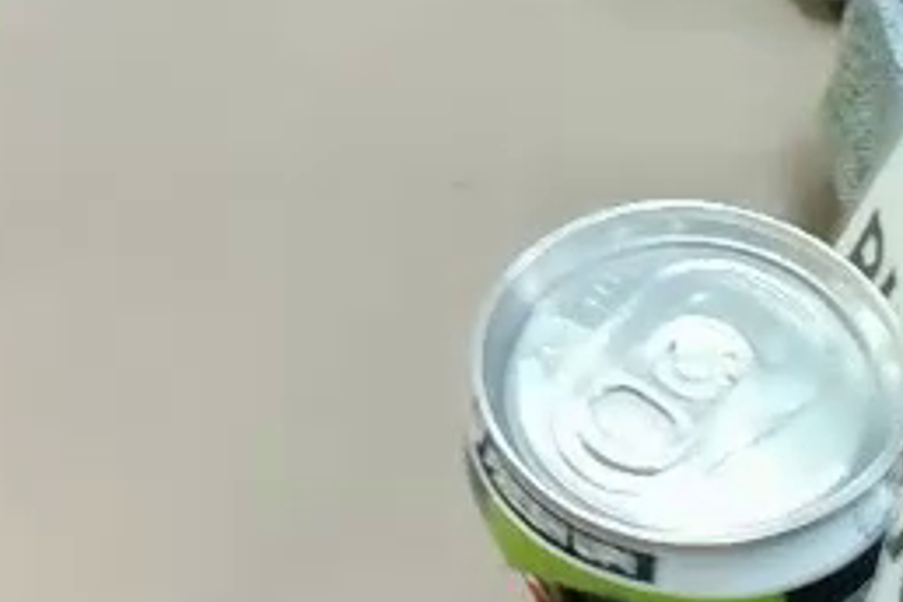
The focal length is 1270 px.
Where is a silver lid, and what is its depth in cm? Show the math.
Pixel: (684, 369)
Edges: (474, 376), (897, 376)
Size in the image = 897 - 474 = 423 px
Actual size ≈ 5.2 cm
Depth = focal length * actual size / size in the image = 1270 * 5.2 / 423 = 15.6 cm
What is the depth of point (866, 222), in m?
0.28
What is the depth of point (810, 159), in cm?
36.9
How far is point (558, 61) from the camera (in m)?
0.40
